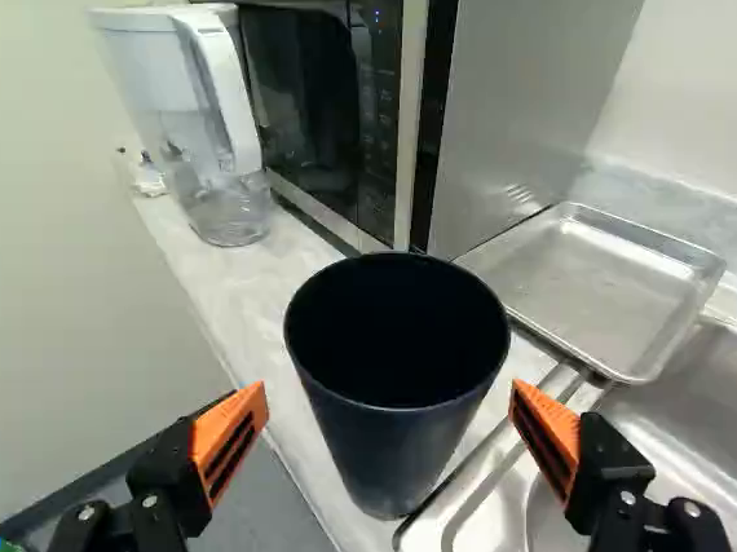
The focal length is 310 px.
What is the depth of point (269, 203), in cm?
48.1
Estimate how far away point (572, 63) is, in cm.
32.8
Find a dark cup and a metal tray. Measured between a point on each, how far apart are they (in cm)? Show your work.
Dark cup: at (397, 335), depth ≈ 19.4 cm
Metal tray: at (613, 290), depth ≈ 39.6 cm
Difference across the image ≈ 28.8 cm
Depth difference = 39.6 - 19.4 = 20.2 cm
Distance = √(difference across the image² + depth difference²) = √(28.8² + 20.2²) = 35.2 cm
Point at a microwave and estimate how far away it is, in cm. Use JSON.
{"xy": [423, 122], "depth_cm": 24.4}
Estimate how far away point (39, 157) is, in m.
0.555
